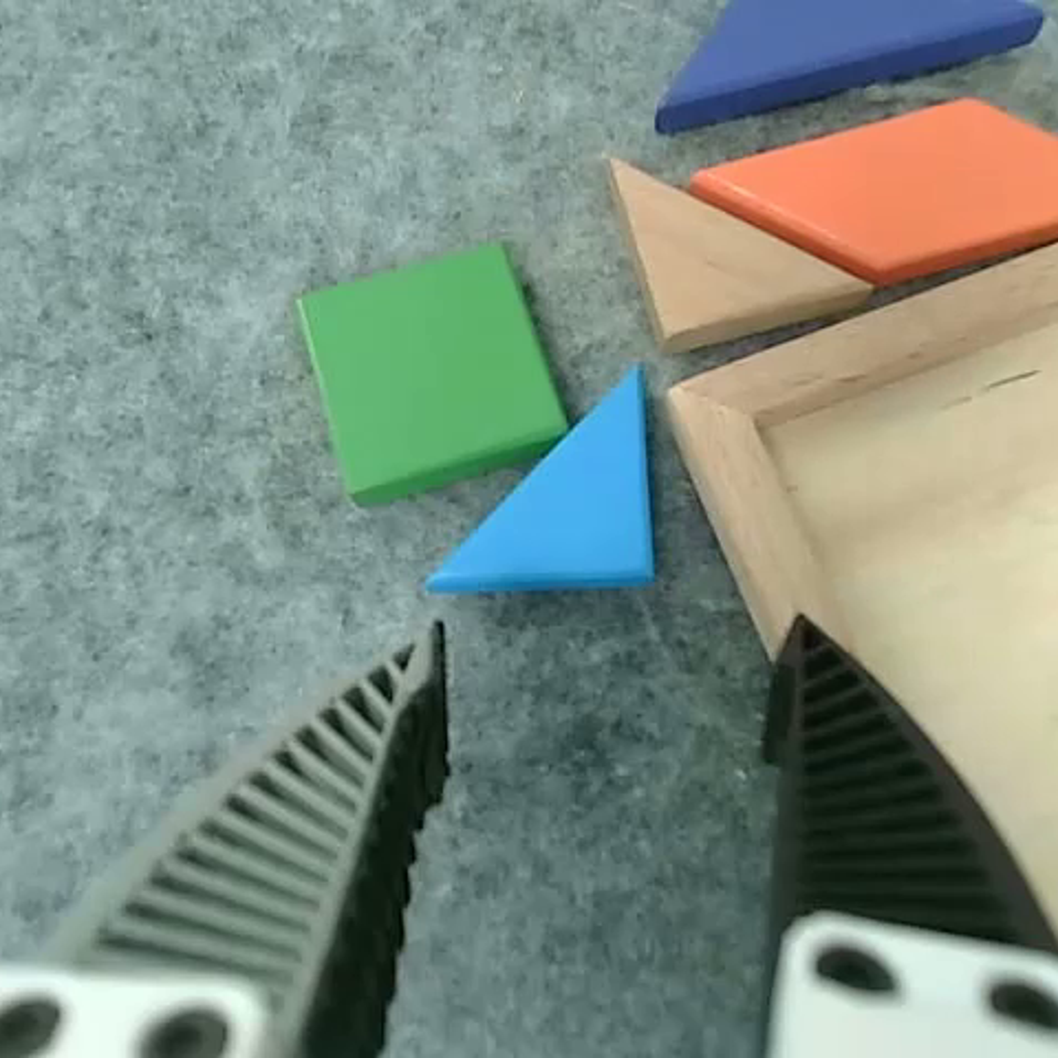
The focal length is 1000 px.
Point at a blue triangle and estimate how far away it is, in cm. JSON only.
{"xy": [567, 519], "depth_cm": 13.1}
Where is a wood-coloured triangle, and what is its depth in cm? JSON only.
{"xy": [715, 276], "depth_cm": 14.8}
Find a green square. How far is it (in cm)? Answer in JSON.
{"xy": [428, 369], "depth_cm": 14.1}
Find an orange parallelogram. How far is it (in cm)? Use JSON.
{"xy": [924, 188], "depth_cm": 15.3}
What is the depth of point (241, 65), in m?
0.160
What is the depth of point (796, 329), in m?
0.153
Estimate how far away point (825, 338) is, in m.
0.148
